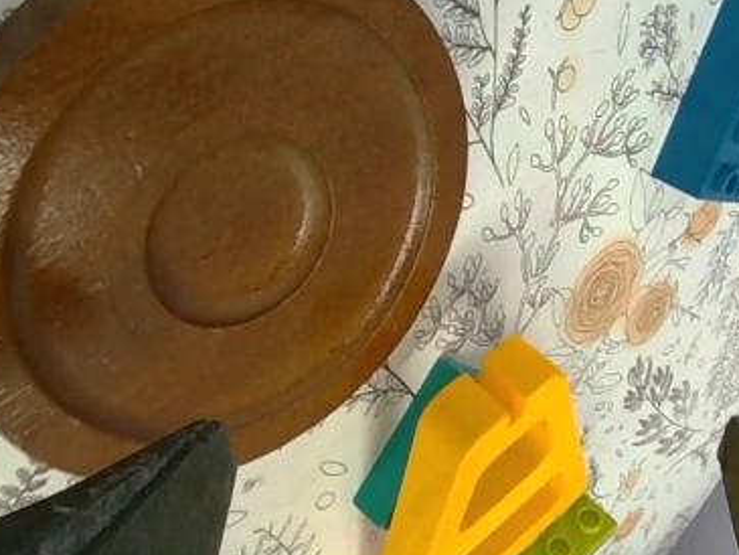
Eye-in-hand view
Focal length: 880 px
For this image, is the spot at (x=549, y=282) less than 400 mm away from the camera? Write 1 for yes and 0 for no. 1
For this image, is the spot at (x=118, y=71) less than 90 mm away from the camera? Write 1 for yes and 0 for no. 0
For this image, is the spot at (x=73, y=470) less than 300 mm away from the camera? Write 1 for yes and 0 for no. 1
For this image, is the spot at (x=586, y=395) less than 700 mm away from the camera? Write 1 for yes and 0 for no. 1
